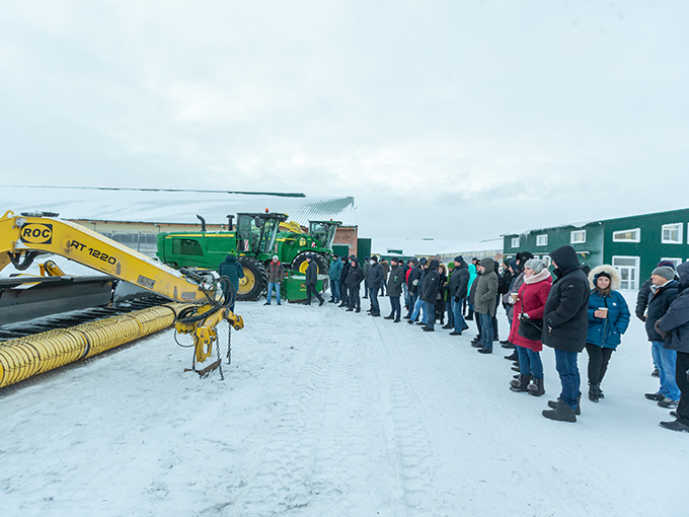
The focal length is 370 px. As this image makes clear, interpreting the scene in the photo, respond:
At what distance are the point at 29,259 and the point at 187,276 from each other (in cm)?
213

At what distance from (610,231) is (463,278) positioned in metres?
18.5

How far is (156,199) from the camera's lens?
33.5 metres

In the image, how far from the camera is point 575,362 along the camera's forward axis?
3.67 m

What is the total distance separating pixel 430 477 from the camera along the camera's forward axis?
2.66m

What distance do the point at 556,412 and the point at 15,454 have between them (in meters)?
4.66

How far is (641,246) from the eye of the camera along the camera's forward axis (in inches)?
821

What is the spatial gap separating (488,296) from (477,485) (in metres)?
3.93

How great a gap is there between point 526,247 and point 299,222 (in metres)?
17.1

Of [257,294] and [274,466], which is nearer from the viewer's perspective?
[274,466]

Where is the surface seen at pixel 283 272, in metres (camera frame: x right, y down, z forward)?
(-1.82, 0.40, 10.93)

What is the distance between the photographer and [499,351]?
651cm

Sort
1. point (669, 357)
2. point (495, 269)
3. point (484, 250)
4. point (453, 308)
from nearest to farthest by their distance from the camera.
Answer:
1. point (669, 357)
2. point (495, 269)
3. point (453, 308)
4. point (484, 250)

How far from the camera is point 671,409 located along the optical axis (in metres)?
4.11

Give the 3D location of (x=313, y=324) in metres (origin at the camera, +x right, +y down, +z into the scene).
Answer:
(-0.69, 1.45, 8.12)

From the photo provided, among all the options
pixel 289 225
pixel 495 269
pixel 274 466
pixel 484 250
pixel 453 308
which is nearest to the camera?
pixel 274 466

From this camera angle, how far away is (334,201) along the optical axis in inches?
1357

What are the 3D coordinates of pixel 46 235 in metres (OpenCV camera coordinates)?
(-3.40, -0.26, 4.15)

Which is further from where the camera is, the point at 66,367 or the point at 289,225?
the point at 289,225

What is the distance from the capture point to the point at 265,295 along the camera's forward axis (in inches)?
474

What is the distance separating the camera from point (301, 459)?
282 cm

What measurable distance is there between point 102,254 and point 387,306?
29.9ft

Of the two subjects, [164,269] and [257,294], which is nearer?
[164,269]
